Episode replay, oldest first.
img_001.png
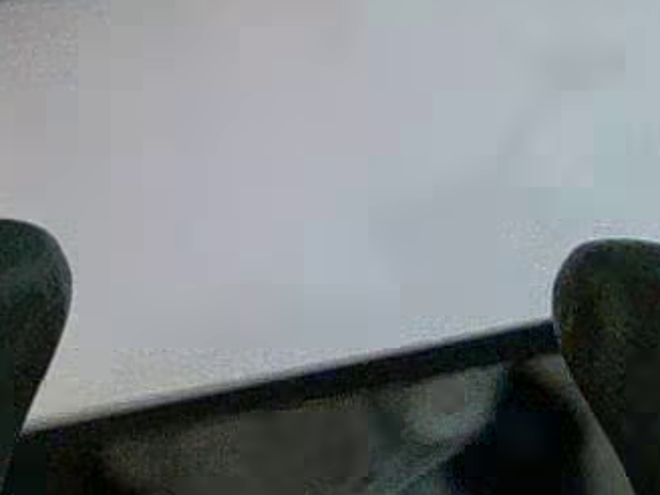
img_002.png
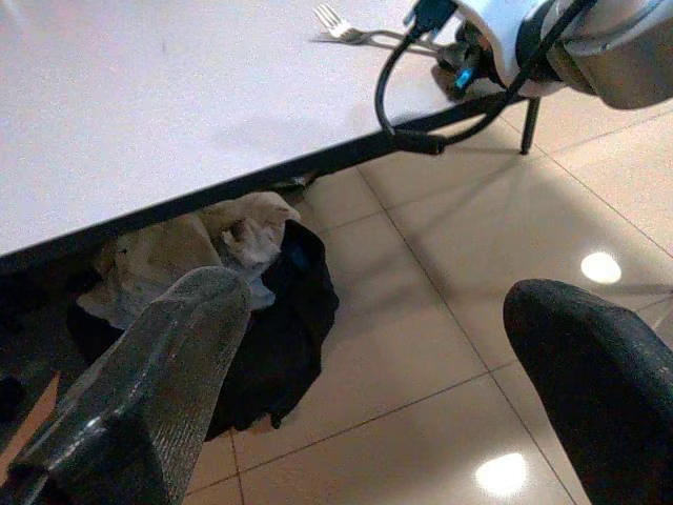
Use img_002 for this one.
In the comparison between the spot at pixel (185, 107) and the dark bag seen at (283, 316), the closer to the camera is the spot at pixel (185, 107).
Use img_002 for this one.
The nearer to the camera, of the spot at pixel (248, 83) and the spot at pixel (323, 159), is the spot at pixel (323, 159).
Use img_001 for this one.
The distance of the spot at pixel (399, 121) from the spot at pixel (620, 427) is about 297 millimeters.
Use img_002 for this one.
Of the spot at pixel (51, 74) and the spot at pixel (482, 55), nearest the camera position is the spot at pixel (482, 55).
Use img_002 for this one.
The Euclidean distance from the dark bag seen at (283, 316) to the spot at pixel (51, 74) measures 559 millimeters.
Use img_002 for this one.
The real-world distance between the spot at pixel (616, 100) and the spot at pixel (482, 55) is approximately 94 millimeters.
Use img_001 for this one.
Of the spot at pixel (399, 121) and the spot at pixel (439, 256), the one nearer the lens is the spot at pixel (439, 256).
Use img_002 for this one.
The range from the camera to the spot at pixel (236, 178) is 283 millimeters.
